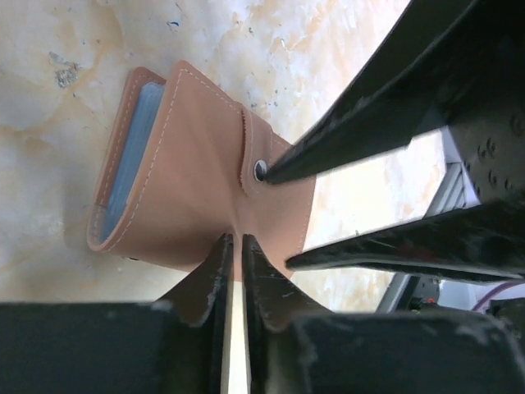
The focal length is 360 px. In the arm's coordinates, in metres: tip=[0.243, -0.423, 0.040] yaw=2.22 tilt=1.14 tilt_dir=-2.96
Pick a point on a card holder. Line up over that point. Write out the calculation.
Card holder: at (180, 192)
Going straight down, the gripper lands at: (236, 243)
Error right in the picture ~ -0.029 m
Error up in the picture ~ 0.020 m
Picture right, in the arm's axes = (cos(yaw), sin(yaw)) = (cos(2.22), sin(2.22)) = (-0.605, 0.797)
Picture up, in the arm's axes = (-sin(yaw), cos(yaw)) = (-0.797, -0.605)
Move = error right * picture right + error up * picture up = -0.029 * (-0.605, 0.797) + 0.020 * (-0.797, -0.605) = (0.002, -0.035) m
Goal = tip + move = (0.243, -0.423) + (0.002, -0.035) = (0.245, -0.458) m
Length of the move = sqrt(0.002**2 + (-0.035)**2) = 0.035 m
Lined up before the move (within 0.02 m)? 0.035 >= 0.02, so no
